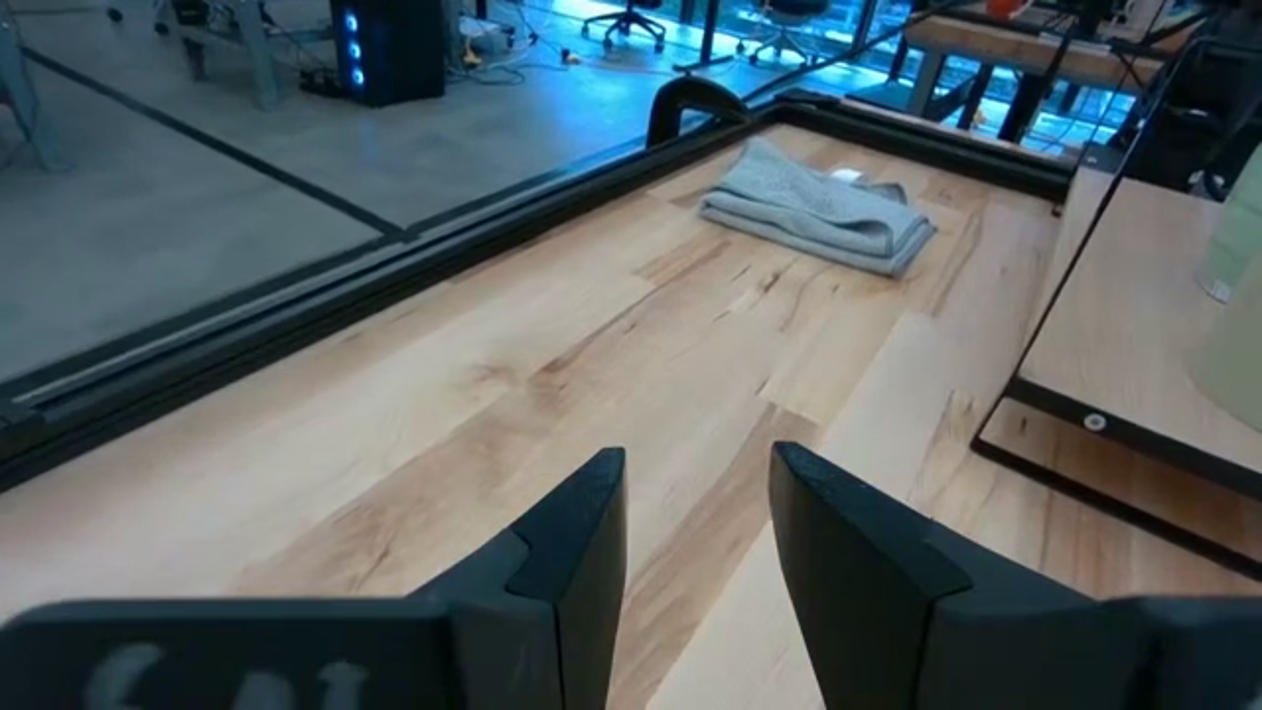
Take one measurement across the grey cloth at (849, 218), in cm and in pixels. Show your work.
Physical span ≈ 16.0 cm
Endpoints: (725, 175), (922, 244)
Span in pixels = √((922 − 725)² + (244 − 175)²) = 209 px
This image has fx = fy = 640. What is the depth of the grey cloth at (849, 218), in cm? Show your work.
Distance from the camera = focal length × physical span ÷ span in pixels = 640 × 16.0 ÷ 209 = 49.0 cm
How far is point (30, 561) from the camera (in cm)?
20.9
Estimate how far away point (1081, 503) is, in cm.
28.6
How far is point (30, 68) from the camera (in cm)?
308.2
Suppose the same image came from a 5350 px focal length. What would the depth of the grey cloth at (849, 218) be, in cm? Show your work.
Distance from the camera = focal length × physical span ÷ span in pixels = 5350 × 16.0 ÷ 209 = 409.6 cm
